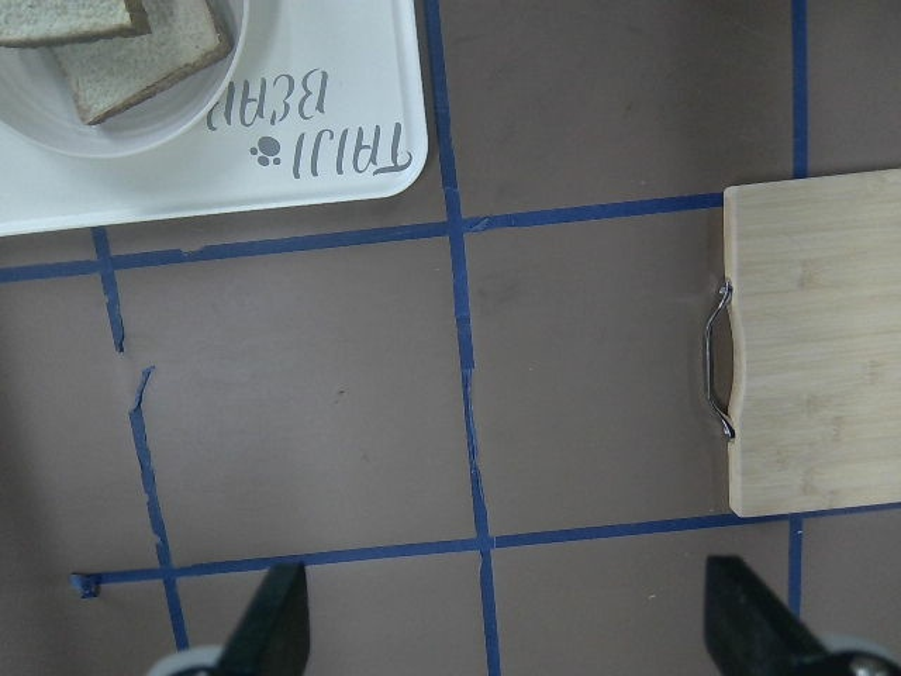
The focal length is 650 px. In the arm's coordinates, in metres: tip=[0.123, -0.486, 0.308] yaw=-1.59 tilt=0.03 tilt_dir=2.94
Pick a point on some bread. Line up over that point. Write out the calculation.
Bread: pixel (30, 21)
Spot straight below the gripper: (473, 356)
Gap right in the picture ≈ -0.262 m
Gap up in the picture ≈ 0.218 m
Picture right, in the arm's axes = (cos(yaw), sin(yaw)) = (cos(-1.59), sin(-1.59)) = (-0.019, -1.000)
Picture up, in the arm's axes = (-sin(yaw), cos(yaw)) = (1.000, -0.019)
Move = gap right * picture right + gap up * picture up = -0.262 * (-0.019, -1.000) + 0.218 * (1.000, -0.019) = (0.223, 0.258) m
New position = tip + move = (0.123, -0.486) + (0.223, 0.258) = (0.346, -0.228) m
Length of the move = sqrt(0.223^2 + 0.258^2) = 0.341 m
Lined up to begin with (within 0.02 m)? 0.341 >= 0.02, so no
